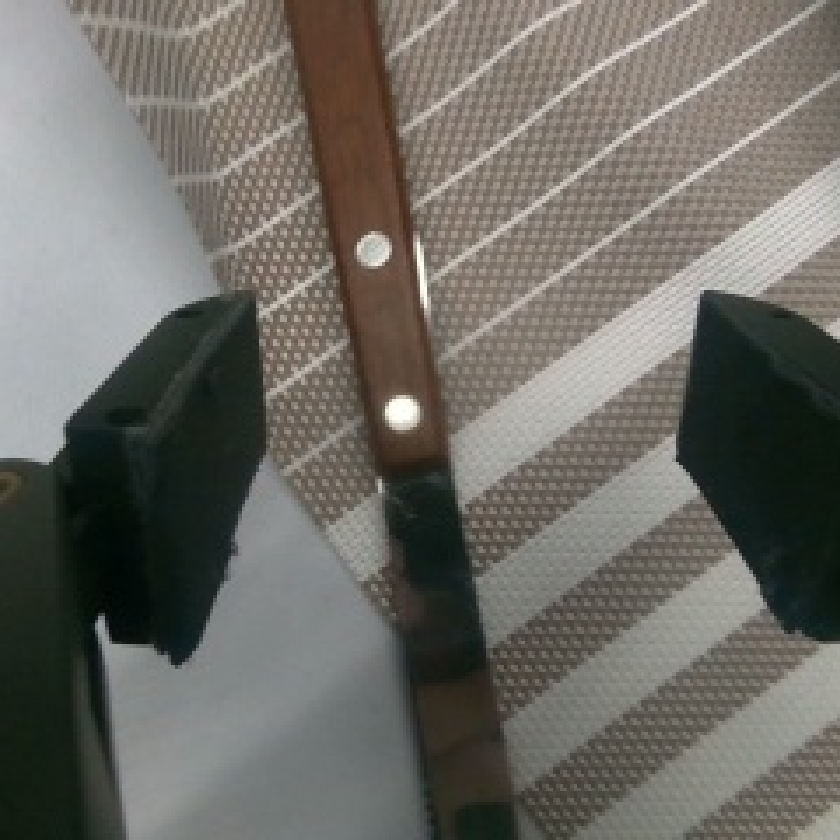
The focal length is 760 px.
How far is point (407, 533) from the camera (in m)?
0.130
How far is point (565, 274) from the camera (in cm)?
13.4
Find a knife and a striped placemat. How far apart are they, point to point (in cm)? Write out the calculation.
Knife: at (463, 677), depth ≈ 12.9 cm
Striped placemat: at (666, 148), depth ≈ 13.4 cm
Gap across the image ≈ 9.9 cm
Depth gap = 13.4 - 12.9 = 0.5 cm
Straight-line distance = √(gap across the image² + depth gap²) = √(9.9² + 0.5²) = 9.9 cm
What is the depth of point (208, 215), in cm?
12.8
